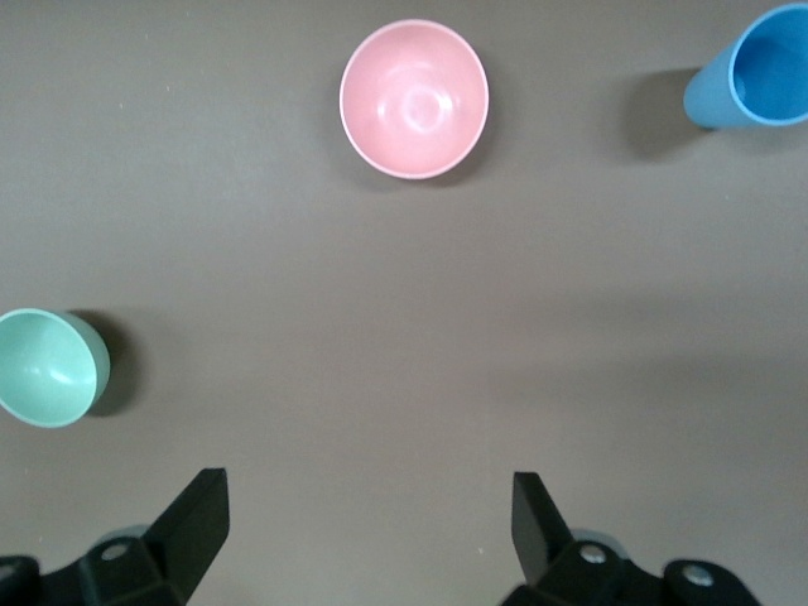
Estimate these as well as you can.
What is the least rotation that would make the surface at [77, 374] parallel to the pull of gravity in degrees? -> 77°
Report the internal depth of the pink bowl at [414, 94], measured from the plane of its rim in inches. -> 1.7in
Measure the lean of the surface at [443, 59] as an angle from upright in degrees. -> 41°
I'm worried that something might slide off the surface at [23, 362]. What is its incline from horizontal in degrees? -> 41°
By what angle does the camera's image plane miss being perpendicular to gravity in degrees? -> 13°
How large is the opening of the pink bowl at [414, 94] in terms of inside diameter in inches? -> 5.0in
